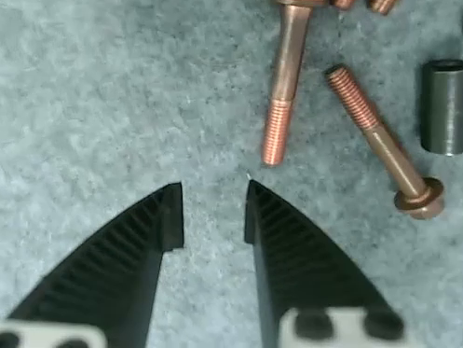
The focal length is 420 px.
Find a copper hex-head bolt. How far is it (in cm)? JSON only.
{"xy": [418, 199], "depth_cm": 17.5}
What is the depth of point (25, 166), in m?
0.186
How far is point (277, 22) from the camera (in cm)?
16.4
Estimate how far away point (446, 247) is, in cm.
19.9
